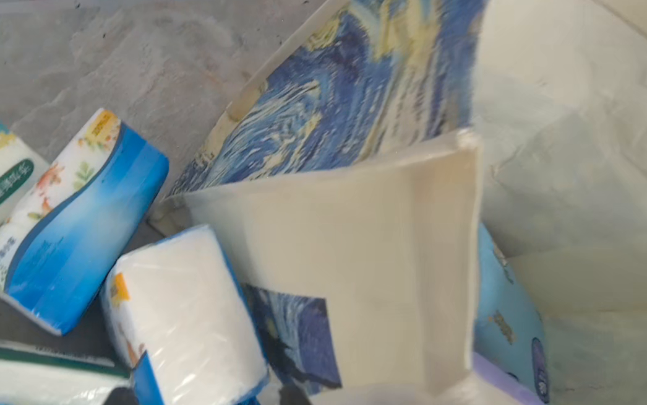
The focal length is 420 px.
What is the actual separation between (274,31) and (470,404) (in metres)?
0.442

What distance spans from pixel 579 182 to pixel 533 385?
15.0 centimetres

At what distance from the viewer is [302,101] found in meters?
0.260

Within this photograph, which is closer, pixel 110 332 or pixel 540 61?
pixel 110 332

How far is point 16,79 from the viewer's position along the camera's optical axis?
0.308 m

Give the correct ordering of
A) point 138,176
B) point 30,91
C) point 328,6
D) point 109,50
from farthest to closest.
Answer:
point 109,50, point 30,91, point 328,6, point 138,176

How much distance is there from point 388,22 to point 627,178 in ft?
0.768

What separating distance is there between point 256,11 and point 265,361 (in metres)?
0.393

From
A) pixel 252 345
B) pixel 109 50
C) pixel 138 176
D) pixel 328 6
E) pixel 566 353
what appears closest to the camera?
pixel 252 345

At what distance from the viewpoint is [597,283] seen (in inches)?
16.17

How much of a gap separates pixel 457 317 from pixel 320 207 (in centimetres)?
7.0

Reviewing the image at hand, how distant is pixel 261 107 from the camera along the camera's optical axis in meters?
0.315

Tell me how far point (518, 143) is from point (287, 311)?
0.837 feet

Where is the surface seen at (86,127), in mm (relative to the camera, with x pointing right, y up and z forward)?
(-162, 48, 254)

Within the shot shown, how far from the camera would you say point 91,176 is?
0.812ft

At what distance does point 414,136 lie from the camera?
16.1cm

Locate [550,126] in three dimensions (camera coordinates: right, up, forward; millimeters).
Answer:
(166, 57, 375)

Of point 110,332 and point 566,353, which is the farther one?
point 566,353

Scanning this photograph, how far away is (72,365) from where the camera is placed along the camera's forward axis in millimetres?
218

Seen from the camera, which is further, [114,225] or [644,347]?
[644,347]

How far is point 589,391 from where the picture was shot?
0.402 m

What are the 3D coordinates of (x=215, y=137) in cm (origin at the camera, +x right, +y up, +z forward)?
(-10.5, 5.8, 38.9)

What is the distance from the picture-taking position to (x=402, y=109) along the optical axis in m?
0.176
